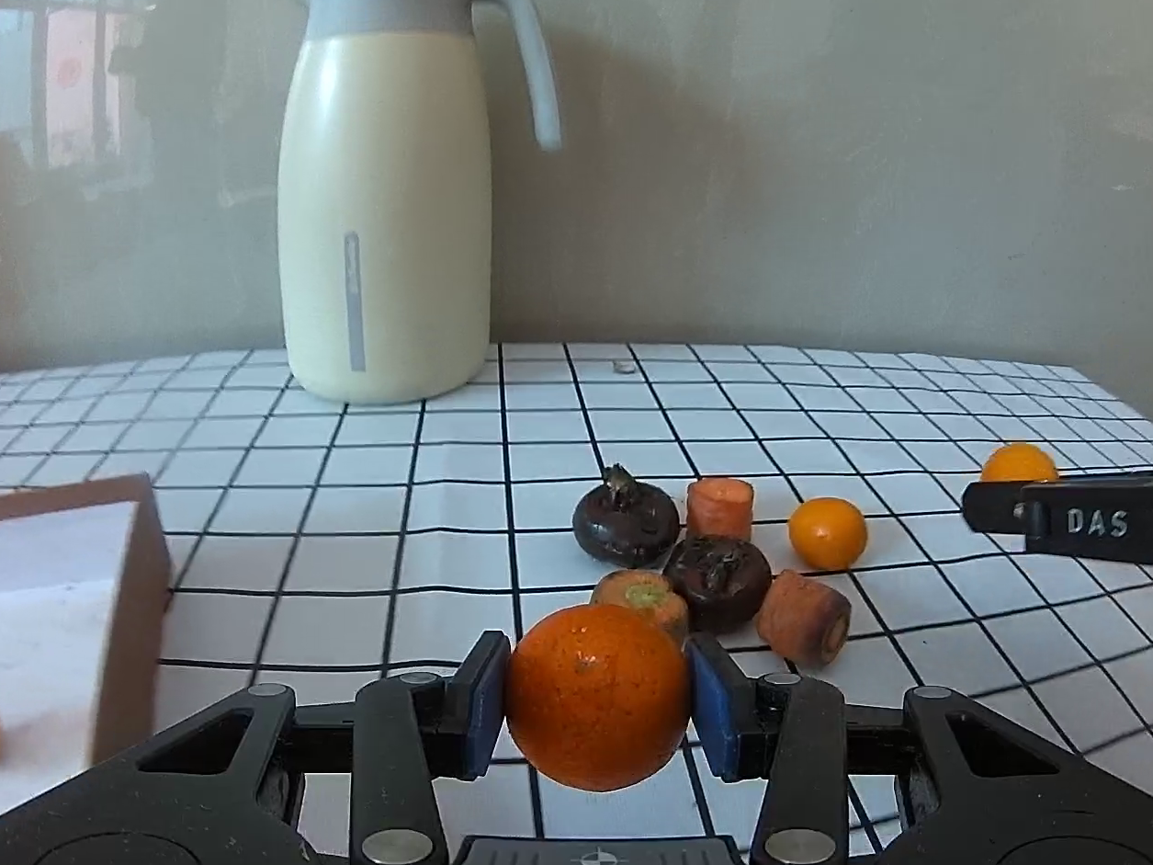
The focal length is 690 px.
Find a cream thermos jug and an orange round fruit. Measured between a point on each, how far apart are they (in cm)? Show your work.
Cream thermos jug: at (382, 157), depth ≈ 32.8 cm
Orange round fruit: at (597, 700), depth ≈ 12.5 cm
Gap across the image ≈ 24.5 cm
Depth gap = 32.8 - 12.5 = 20.3 cm
Straight-line distance = √(gap across the image² + depth gap²) = √(24.5² + 20.3²) = 31.8 cm
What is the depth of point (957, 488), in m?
0.361
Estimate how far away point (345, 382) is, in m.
0.385
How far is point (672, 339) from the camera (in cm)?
54.6
